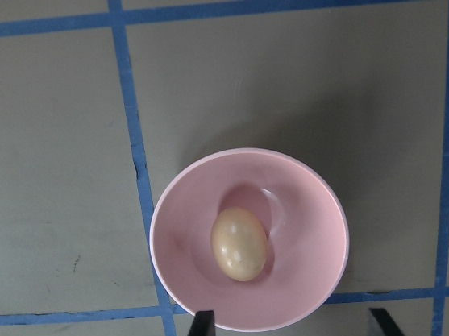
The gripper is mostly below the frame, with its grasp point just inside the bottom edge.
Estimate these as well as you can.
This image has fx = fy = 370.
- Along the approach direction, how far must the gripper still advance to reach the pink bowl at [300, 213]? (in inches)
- Around 5 in.
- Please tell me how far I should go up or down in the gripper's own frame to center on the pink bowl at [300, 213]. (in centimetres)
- Up 3 cm.
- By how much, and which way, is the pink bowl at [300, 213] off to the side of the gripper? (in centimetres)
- Right 2 cm.
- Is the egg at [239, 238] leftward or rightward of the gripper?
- Left.
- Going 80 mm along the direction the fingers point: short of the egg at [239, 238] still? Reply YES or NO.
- YES.
